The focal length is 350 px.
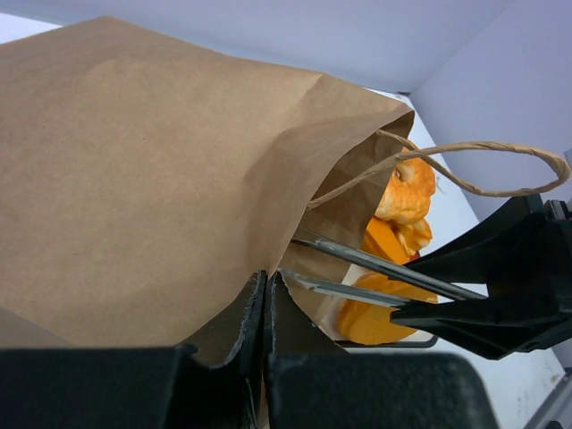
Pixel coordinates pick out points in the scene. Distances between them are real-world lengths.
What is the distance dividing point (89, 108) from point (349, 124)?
16.6 centimetres

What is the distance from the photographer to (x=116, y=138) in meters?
0.212

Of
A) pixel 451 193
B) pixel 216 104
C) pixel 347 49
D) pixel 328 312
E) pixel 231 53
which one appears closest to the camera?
pixel 216 104

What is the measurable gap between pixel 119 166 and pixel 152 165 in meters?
0.019

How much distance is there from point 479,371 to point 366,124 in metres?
0.526

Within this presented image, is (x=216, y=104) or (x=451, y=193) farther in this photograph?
(x=451, y=193)

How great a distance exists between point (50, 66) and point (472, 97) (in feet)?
2.811

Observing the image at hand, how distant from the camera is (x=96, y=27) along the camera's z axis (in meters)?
0.278

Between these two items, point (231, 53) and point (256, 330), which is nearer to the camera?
point (256, 330)

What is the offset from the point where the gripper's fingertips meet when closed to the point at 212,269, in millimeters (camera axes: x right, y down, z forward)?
(-33, 3, 33)

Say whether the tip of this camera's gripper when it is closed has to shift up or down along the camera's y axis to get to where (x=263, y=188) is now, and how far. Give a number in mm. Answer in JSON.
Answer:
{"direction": "up", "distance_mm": 41}

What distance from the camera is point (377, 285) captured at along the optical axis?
40.0 cm

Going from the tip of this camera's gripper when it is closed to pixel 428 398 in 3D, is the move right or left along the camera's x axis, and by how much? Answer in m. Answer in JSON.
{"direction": "right", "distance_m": 0.020}

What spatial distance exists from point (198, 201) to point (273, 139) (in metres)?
0.060

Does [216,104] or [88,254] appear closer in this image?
[88,254]

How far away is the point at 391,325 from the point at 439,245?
295 mm

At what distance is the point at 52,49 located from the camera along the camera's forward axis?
0.263 metres

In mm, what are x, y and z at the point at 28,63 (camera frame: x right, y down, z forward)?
(-194, -113, 253)

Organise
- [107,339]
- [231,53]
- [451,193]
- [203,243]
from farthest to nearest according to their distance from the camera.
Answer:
[451,193]
[231,53]
[203,243]
[107,339]

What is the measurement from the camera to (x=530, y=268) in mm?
225

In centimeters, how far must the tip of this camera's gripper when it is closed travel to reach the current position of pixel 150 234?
8.0

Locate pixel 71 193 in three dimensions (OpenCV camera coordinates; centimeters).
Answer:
(-12.5, -1.3, 19.5)

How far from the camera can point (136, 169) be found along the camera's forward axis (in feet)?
0.667

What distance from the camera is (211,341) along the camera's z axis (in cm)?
7.6

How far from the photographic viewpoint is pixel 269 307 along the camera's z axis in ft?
0.331

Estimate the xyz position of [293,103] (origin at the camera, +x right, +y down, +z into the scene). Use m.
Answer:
(0.001, -0.076, 0.231)

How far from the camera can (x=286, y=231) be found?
0.506 feet
